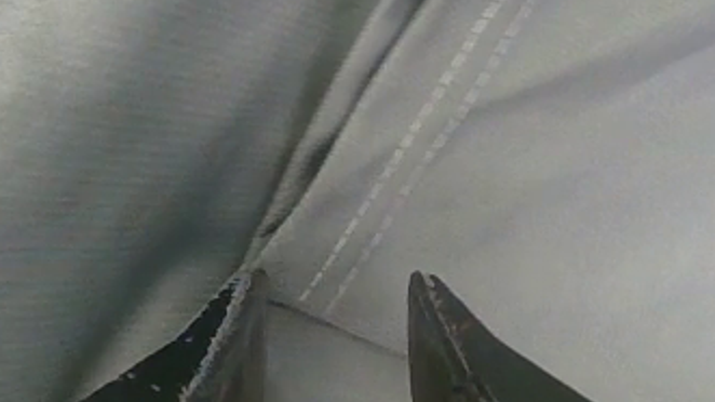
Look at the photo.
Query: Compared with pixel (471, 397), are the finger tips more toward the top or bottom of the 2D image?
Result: Top.
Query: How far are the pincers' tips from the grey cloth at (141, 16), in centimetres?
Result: 5.8 cm.
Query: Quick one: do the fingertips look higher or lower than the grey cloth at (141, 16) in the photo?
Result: Lower.
